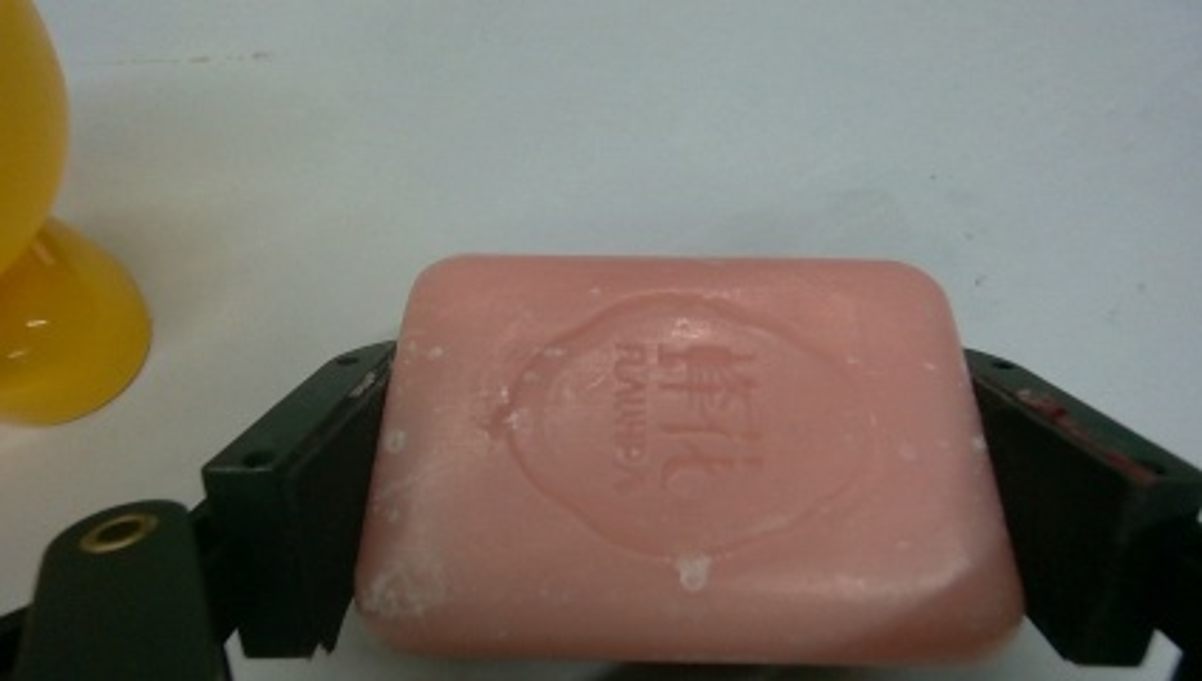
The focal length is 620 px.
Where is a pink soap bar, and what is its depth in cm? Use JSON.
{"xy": [681, 480], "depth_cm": 7.0}
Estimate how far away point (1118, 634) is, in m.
0.06
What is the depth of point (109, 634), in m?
0.05
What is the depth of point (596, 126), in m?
0.14
